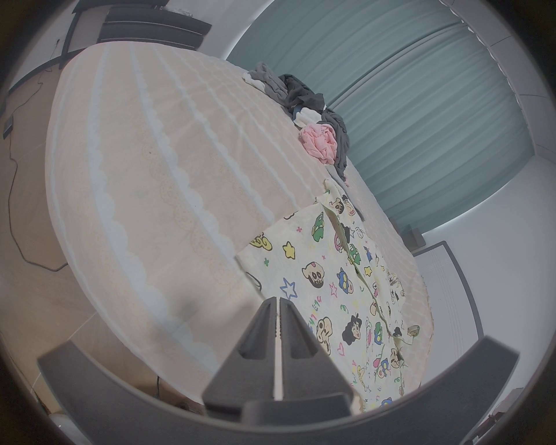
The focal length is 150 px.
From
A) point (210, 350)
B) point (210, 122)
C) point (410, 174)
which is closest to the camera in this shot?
point (210, 350)

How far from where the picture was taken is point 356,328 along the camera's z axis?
0.206 m

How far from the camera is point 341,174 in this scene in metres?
0.527

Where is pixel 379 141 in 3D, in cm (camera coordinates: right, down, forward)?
(98.3, -77.9, 116.4)

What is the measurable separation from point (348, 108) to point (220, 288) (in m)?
1.720

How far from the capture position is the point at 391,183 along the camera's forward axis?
1.285m

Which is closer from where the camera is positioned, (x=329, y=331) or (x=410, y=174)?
(x=329, y=331)

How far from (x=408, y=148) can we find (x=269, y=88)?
1402mm

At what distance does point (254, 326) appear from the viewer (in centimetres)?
6.3

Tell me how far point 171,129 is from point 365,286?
43.9cm

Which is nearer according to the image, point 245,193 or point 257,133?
point 245,193

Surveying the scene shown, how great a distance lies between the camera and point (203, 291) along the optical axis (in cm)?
10.9

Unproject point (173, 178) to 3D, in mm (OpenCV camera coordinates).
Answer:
(-105, -45, 130)

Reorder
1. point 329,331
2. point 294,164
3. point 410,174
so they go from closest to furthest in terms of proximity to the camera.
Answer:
point 329,331 → point 294,164 → point 410,174

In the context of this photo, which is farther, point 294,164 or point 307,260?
point 294,164

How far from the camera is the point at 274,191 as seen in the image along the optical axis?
0.755ft

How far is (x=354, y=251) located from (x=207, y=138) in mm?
355

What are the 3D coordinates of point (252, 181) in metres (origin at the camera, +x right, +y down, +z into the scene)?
(-0.035, -0.057, 0.206)

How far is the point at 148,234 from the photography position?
0.098 m

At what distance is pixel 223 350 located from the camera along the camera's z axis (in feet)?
0.319

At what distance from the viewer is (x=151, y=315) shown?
7.8 cm

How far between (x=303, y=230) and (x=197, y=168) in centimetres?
16.4

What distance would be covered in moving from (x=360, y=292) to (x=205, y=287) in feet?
0.958
